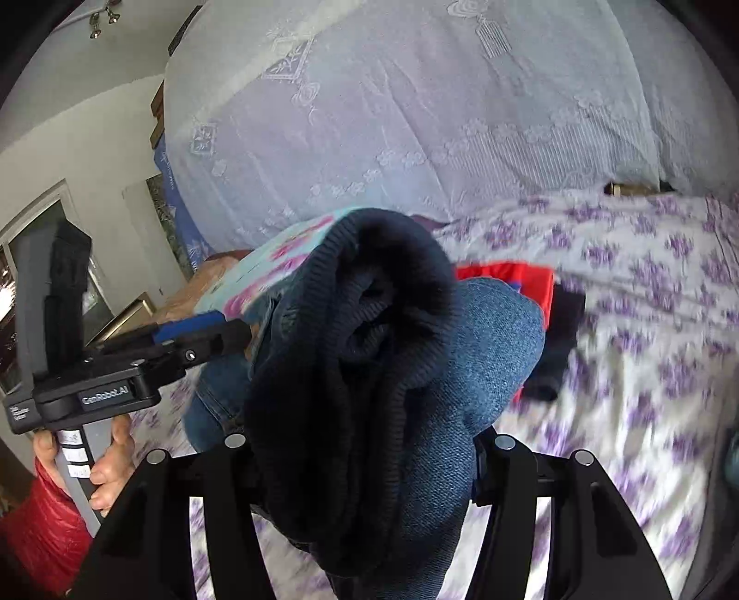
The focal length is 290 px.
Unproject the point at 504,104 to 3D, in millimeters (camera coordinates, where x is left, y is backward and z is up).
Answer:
(-228, -347, 362)

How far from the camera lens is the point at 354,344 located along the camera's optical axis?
86mm

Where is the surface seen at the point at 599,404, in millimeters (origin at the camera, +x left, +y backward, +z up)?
(-236, -213, -91)

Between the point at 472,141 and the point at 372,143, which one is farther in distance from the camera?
the point at 372,143

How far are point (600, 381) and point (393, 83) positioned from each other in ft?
2.04

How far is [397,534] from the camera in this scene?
62 mm

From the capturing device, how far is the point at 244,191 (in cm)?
82.0

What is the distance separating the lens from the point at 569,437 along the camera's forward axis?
0.681ft

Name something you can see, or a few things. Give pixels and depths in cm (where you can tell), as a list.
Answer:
- dark ribbed waistband (369,360): 8.5 cm
- white lace headboard cover (415,115)

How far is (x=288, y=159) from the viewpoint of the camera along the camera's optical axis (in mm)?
676

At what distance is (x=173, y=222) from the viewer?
1.36 m

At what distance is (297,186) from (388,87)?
1.277 ft

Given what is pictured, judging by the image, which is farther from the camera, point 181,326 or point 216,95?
point 216,95

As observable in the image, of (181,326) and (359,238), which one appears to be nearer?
(359,238)

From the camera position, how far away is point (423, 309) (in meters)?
0.09

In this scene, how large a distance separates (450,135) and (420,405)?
0.55 meters

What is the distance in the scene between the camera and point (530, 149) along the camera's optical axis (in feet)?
1.22

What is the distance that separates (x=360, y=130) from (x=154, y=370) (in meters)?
0.64
